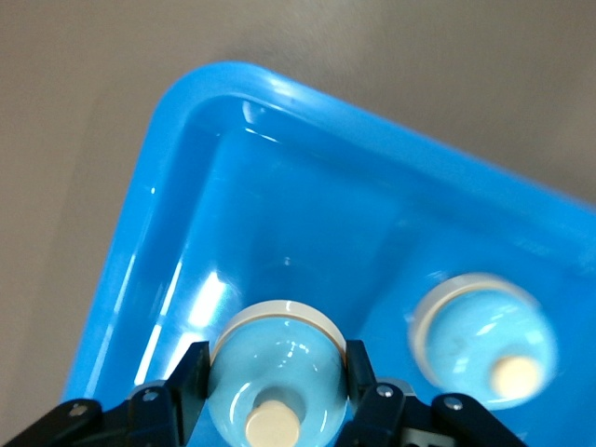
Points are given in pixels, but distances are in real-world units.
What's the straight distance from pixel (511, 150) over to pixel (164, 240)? Straight line: 6.9 in.
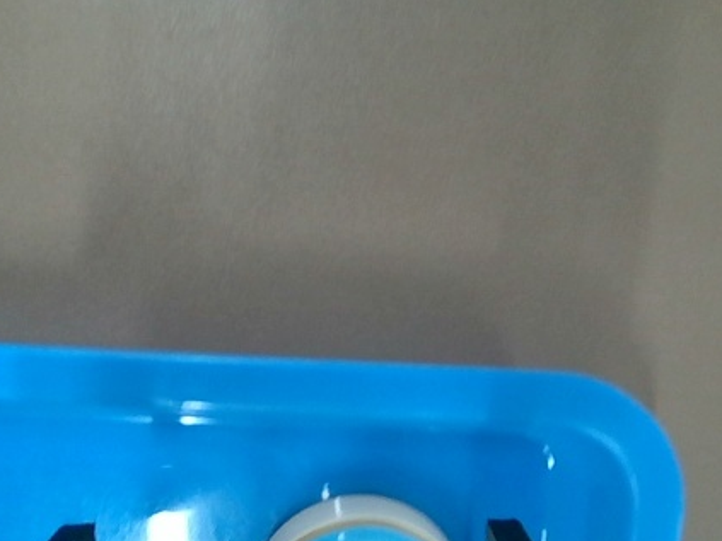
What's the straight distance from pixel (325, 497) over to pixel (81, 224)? Straight line: 4.2 in.
